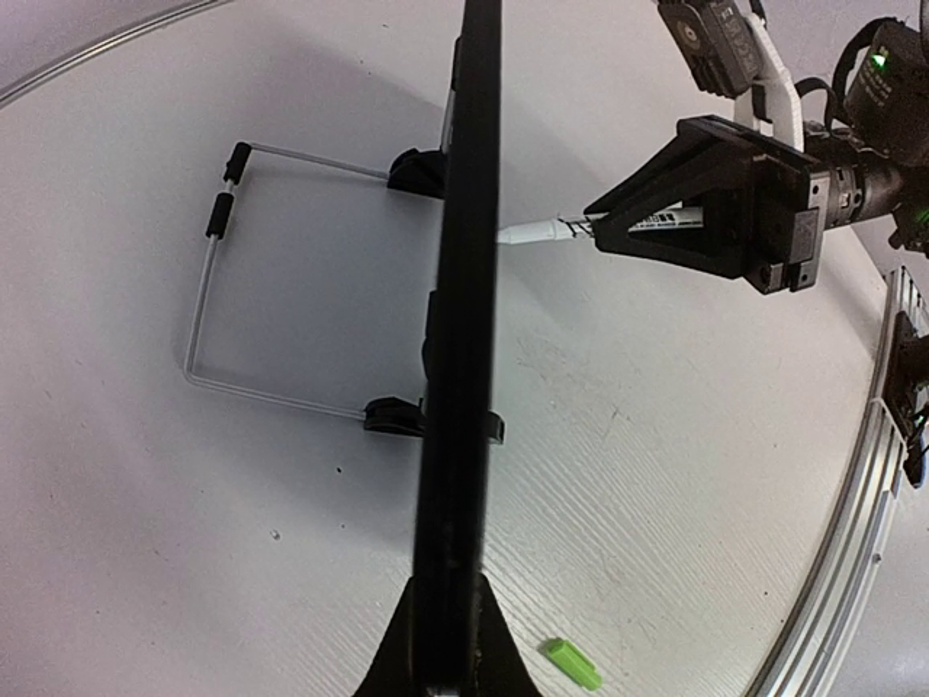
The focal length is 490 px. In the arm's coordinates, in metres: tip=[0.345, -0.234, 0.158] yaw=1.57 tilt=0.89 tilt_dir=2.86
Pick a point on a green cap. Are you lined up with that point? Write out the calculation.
Green cap: at (562, 652)
Where the gripper would land if lowered vertically: (356, 558)
Offset right in the image ~ 0.113 m
Offset up in the image ~ -0.059 m
Image right, in the arm's axes = (cos(yaw), sin(yaw)) = (cos(1.57), sin(1.57)) = (0.001, 1.000)
Image up, in the arm's axes = (-sin(yaw), cos(yaw)) = (-1.000, 0.001)
Move = offset right * image right + offset up * image up = 0.113 * (0.001, 1.000) + (-0.059) * (-1.000, 0.001) = (0.059, 0.113) m
New position = tip + move = (0.345, -0.234) + (0.059, 0.113) = (0.404, -0.121) m
Distance to move = sqrt(0.059**2 + 0.113**2) = 0.127 m
Lined up (within 0.02 m)? 0.127 >= 0.02, so no
